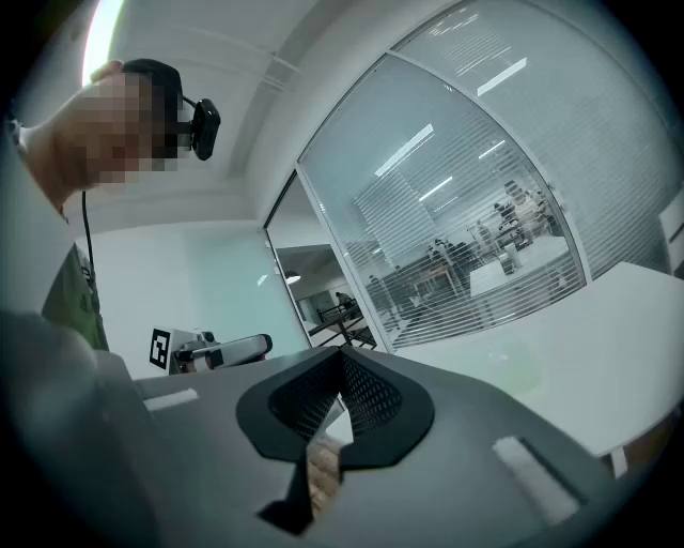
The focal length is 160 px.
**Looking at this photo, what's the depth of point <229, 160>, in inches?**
63

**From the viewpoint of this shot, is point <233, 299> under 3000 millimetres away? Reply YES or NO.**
YES

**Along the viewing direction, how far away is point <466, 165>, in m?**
0.49

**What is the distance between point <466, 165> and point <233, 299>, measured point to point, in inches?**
73

